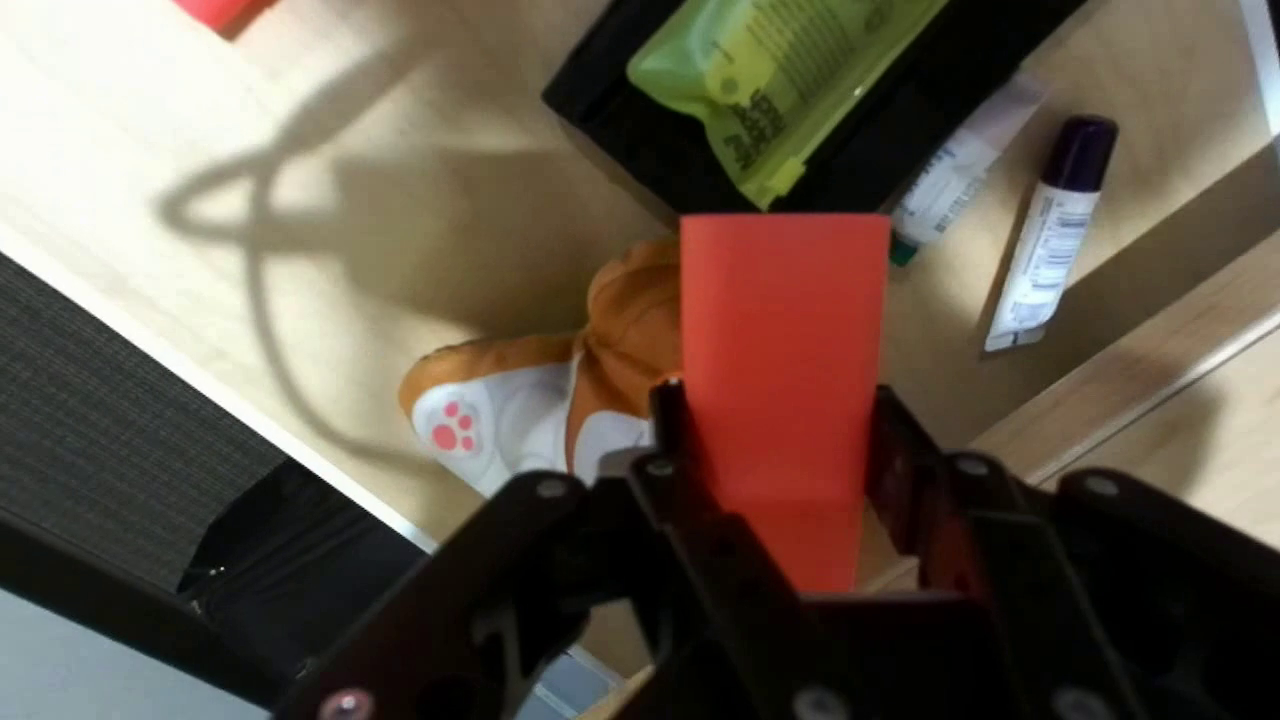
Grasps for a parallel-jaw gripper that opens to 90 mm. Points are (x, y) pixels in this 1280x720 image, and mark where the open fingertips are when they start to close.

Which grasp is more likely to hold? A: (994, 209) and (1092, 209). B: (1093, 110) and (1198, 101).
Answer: A

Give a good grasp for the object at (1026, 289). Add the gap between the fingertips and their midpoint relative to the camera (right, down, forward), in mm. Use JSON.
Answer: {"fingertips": [[961, 241], [1101, 232]], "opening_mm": 53, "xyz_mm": [135, -44, 255]}

